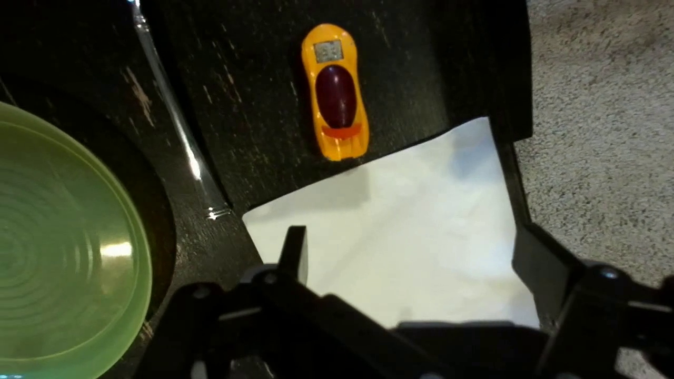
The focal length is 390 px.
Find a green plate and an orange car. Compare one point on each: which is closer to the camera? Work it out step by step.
Green plate: at (42, 237), depth ≈ 22.9 cm
Orange car: at (336, 95), depth ≈ 20.8 cm
Comparison: 20.8 < 22.9
Answer: orange car
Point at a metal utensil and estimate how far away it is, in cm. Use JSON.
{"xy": [181, 126], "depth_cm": 22.2}
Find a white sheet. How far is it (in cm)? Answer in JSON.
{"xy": [416, 232], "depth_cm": 25.4}
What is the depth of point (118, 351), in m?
0.235
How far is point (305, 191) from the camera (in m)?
0.239
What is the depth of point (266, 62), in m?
0.219
